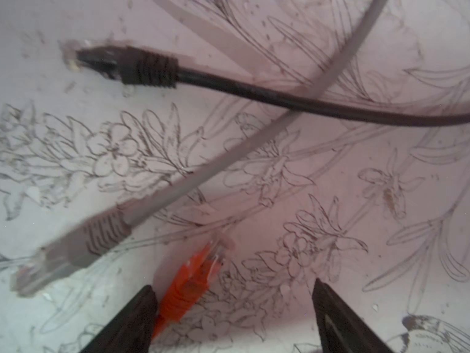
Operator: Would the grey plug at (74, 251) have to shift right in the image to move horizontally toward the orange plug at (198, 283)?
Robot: yes
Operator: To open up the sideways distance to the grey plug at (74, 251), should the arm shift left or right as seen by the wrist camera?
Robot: right
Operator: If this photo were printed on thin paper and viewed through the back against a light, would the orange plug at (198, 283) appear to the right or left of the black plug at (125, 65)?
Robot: left
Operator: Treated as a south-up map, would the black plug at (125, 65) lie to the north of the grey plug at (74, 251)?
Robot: no
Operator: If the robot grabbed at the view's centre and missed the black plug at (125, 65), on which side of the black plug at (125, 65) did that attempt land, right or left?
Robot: right
